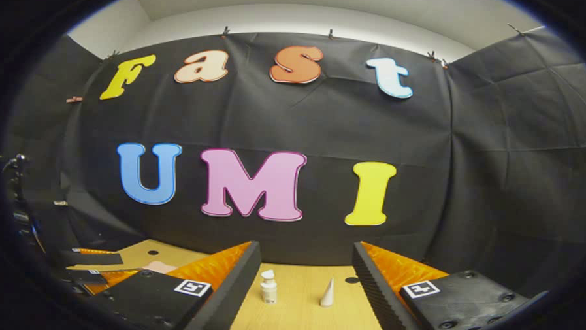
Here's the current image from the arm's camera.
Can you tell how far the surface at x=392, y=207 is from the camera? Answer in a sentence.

The camera sees the surface at x=392, y=207 at a depth of 66.8 cm.

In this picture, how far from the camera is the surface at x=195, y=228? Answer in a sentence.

The surface at x=195, y=228 has a depth from the camera of 69.5 cm.

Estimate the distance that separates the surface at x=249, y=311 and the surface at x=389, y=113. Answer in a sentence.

A straight line from the surface at x=249, y=311 to the surface at x=389, y=113 would be 89.1 cm long.

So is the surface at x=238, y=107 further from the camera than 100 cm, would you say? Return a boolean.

False

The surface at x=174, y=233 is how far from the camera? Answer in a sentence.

The surface at x=174, y=233 has a depth from the camera of 70.2 cm.

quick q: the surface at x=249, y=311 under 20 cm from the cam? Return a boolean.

False

